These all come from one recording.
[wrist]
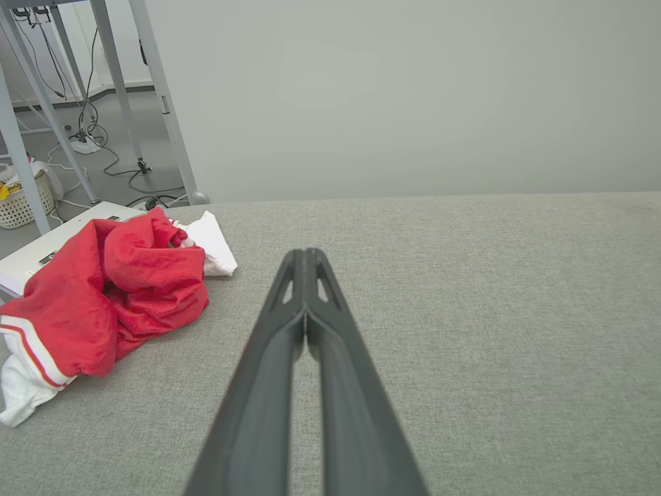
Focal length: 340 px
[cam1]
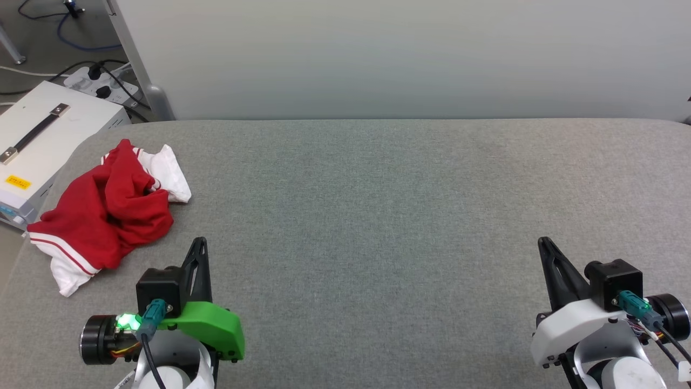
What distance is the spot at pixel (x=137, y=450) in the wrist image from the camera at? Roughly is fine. 20 cm
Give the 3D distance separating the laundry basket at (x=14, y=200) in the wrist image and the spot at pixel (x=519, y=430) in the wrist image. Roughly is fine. 132 cm
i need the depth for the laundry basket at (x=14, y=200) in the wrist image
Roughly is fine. 91 cm
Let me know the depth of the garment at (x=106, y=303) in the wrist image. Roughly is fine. 23 cm
